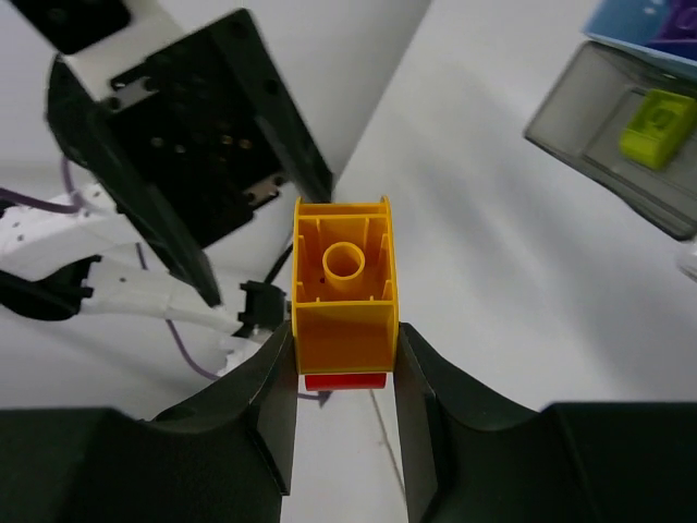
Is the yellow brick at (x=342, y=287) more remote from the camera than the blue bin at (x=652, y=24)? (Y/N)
N
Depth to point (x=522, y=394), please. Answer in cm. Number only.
37.7
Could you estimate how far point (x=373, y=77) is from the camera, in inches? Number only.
31.7
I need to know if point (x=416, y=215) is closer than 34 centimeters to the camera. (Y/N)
N
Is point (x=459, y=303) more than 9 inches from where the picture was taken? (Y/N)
Y
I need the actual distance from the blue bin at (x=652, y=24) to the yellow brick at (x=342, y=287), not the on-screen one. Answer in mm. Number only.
340
